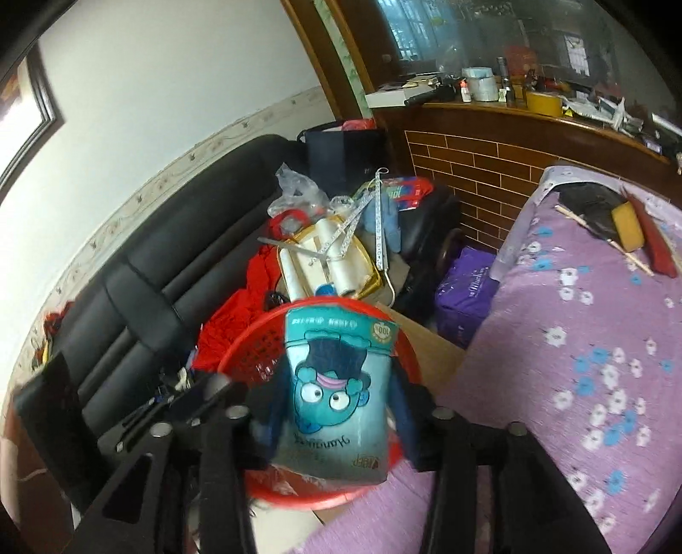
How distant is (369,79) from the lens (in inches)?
29.91

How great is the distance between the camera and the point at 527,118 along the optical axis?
0.432 m

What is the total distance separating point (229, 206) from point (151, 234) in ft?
1.095

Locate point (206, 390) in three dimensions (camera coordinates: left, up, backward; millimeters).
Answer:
(105, -78, -183)

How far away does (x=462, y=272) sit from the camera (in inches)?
34.19

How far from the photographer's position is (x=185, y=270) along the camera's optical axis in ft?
2.874

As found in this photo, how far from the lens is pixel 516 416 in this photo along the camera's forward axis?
0.162 meters

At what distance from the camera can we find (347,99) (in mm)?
996

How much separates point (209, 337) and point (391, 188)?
0.847 meters

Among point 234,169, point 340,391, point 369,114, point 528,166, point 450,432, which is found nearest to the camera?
point 450,432

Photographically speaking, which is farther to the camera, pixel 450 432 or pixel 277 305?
pixel 277 305

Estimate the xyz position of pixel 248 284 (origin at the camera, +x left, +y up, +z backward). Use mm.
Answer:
(332, 38, -946)

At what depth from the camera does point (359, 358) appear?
0.102m

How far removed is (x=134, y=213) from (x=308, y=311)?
1.204 meters

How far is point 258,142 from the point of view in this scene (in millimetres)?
953

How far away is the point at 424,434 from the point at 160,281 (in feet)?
3.378

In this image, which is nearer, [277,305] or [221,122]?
[277,305]

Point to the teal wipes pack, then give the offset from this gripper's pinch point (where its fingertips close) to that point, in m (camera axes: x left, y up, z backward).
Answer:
[337,401], offset (0.001, -0.004, 0.035)
